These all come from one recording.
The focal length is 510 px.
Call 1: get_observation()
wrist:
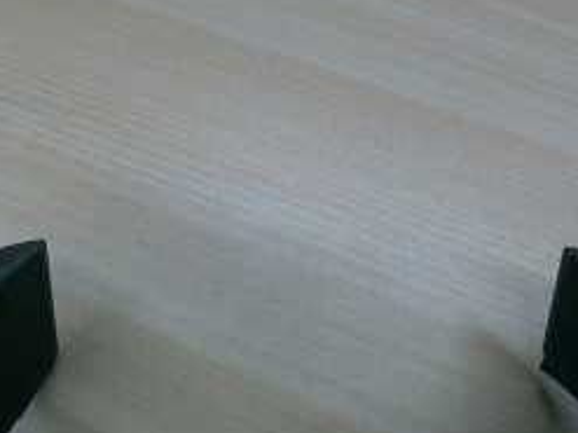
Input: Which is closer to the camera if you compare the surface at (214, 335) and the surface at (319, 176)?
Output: surface at (214, 335)
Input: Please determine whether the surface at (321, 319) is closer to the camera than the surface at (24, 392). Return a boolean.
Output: false
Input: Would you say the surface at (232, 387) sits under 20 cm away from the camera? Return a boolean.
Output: true
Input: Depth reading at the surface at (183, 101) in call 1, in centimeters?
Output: 12.6
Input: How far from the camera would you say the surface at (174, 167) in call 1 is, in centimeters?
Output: 11.6
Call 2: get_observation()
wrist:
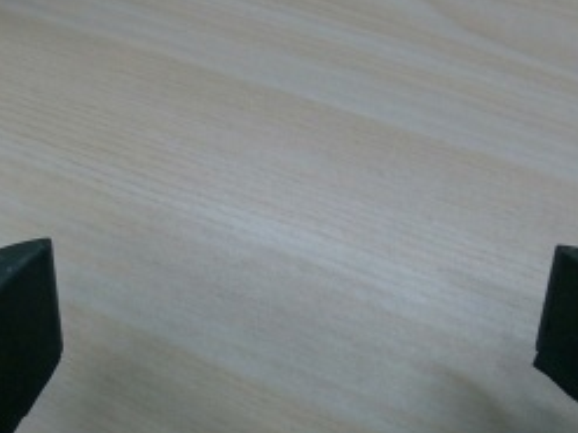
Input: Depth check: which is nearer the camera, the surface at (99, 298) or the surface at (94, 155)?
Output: surface at (99, 298)
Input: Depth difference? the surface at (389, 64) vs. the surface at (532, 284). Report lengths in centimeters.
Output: 3.8
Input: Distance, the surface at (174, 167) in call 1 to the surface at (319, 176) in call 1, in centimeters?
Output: 3.4
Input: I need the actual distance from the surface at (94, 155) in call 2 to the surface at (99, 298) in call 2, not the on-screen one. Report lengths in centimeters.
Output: 4.2
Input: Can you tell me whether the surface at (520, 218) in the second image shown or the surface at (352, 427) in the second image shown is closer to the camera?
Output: surface at (352, 427) in the second image shown
